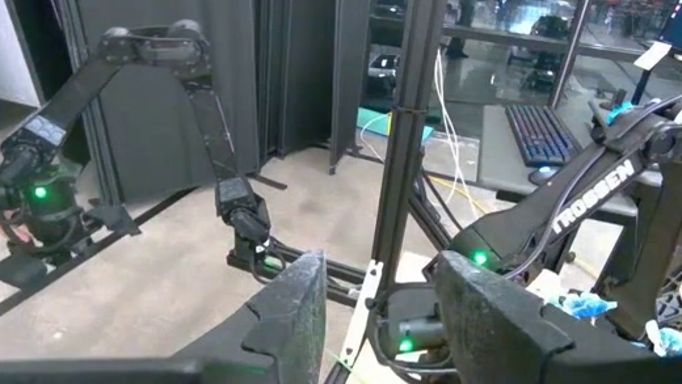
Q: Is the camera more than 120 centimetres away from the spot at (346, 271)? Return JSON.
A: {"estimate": false}
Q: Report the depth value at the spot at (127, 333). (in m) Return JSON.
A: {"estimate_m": 1.605}
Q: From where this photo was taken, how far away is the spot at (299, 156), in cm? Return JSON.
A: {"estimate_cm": 304.7}
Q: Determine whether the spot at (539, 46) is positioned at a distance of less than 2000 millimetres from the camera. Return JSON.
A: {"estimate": false}
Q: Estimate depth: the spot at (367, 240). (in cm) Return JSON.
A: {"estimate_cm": 223.2}
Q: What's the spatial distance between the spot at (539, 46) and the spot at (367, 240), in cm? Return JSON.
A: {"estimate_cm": 207.3}
